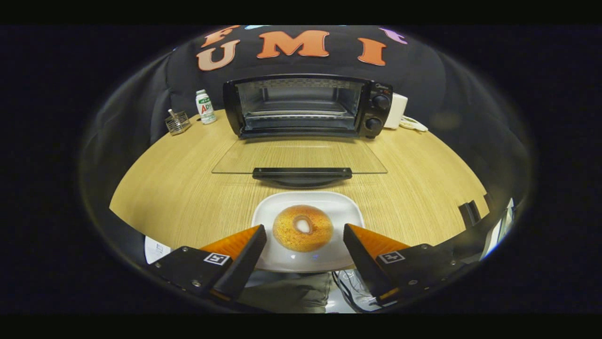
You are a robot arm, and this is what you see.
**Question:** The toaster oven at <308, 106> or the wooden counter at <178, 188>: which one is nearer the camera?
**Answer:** The wooden counter.

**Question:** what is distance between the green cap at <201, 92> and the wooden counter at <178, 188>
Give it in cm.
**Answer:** 48.9 cm.

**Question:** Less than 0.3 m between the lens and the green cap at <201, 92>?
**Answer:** No.

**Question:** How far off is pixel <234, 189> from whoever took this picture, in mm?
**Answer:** 266 mm.

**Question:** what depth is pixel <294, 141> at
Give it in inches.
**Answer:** 15.1 in.

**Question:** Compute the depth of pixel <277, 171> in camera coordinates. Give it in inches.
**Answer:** 9.2 in.

